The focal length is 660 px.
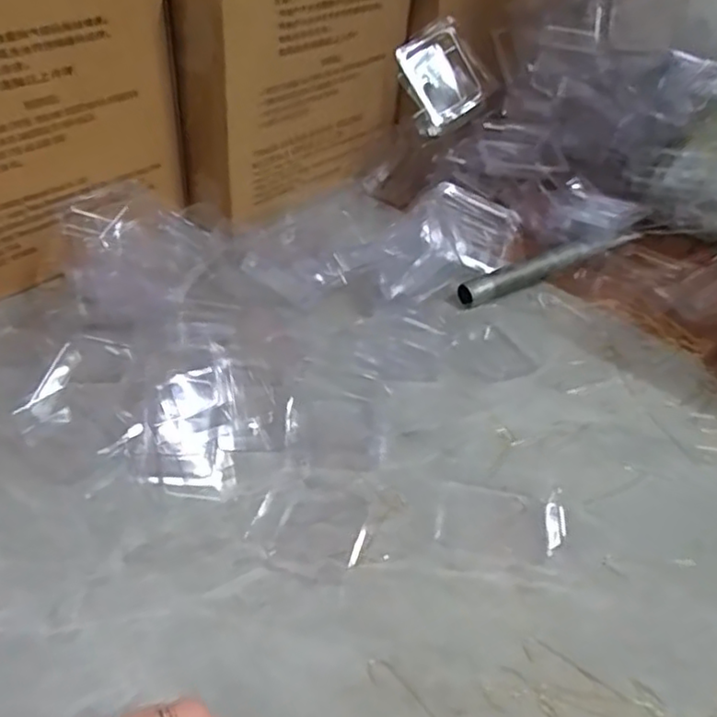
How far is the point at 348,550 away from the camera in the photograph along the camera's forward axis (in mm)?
435

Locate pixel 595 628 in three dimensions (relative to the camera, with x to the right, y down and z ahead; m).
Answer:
(0.138, 0.159, 0.412)

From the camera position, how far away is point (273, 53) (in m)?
0.639

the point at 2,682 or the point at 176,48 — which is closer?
the point at 2,682

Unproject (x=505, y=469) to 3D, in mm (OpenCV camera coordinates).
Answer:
(106, 81, 502)

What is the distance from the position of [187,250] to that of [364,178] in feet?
0.904

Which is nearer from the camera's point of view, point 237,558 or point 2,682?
point 2,682

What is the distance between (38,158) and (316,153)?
313 mm

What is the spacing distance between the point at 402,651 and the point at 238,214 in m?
0.471

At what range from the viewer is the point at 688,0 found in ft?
2.829

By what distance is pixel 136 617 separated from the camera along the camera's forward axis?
1.255ft

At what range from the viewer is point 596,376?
595 millimetres

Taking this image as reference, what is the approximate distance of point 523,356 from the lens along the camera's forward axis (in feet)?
1.979

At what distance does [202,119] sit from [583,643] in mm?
565

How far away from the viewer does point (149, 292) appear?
58.6 centimetres

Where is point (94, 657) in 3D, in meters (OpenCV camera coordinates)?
(-0.148, 0.167, 0.362)

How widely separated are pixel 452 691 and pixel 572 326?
37.7 centimetres

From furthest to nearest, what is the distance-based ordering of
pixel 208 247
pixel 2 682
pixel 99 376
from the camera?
1. pixel 208 247
2. pixel 99 376
3. pixel 2 682

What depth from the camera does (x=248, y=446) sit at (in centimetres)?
48.8

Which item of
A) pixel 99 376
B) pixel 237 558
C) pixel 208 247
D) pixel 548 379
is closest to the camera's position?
pixel 237 558

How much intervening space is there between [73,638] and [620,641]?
1.037 ft

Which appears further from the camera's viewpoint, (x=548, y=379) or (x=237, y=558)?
(x=548, y=379)

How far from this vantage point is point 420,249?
0.660 meters
